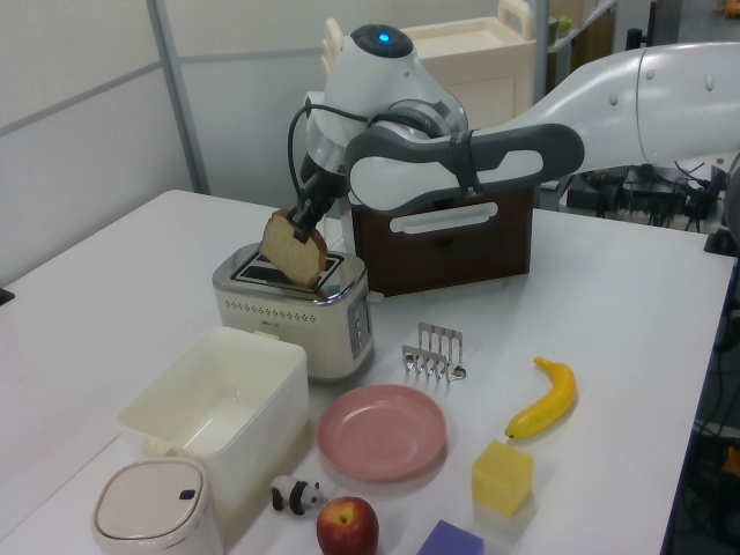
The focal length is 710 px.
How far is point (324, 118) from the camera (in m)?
0.855
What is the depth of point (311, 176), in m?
0.926
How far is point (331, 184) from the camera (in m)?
0.922
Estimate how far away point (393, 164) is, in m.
0.738
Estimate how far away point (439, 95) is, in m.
0.811
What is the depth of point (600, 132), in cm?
66.8
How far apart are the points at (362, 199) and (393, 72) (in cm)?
14.5
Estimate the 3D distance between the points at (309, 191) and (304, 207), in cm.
2.5
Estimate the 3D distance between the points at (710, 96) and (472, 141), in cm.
21.5
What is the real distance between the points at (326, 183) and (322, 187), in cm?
1.1
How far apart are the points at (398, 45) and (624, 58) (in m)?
0.245
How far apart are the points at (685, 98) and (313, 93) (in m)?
0.476
